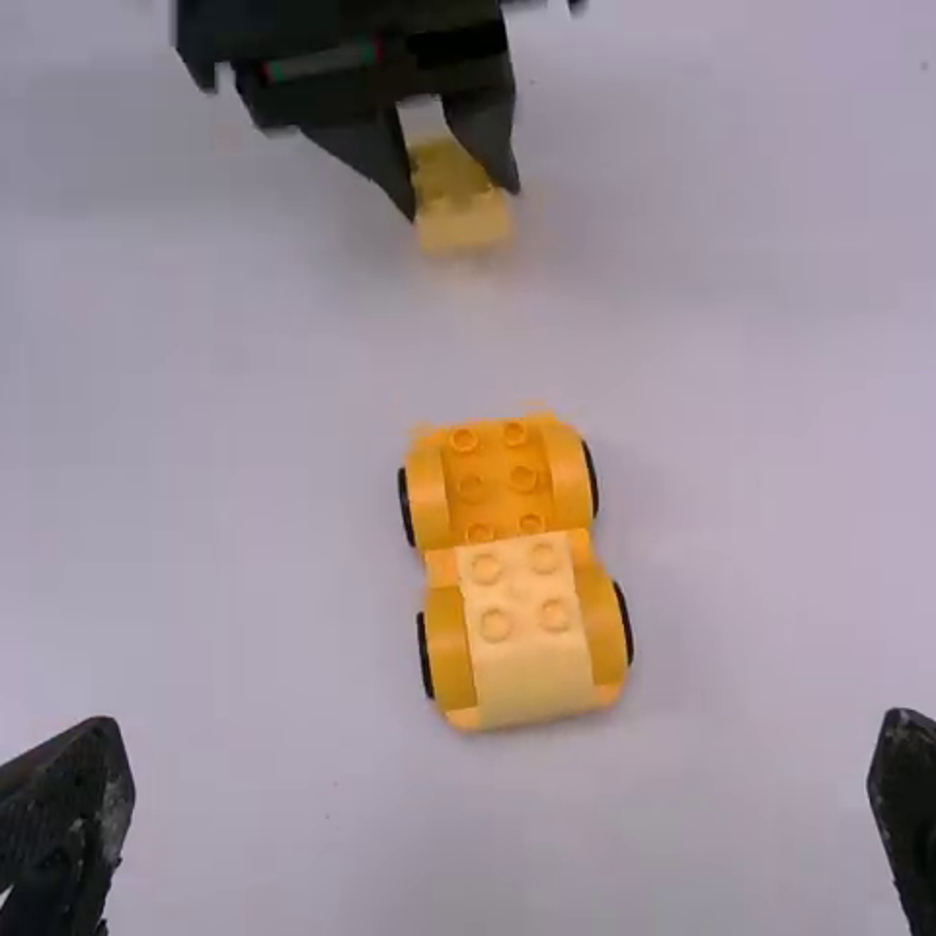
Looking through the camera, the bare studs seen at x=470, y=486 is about 24 cm away.
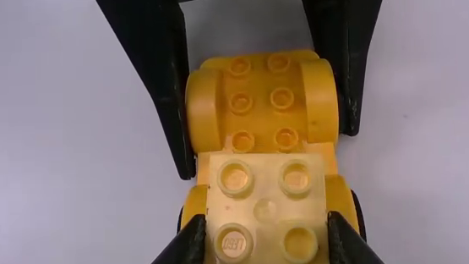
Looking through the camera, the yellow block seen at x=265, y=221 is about 9 cm away.
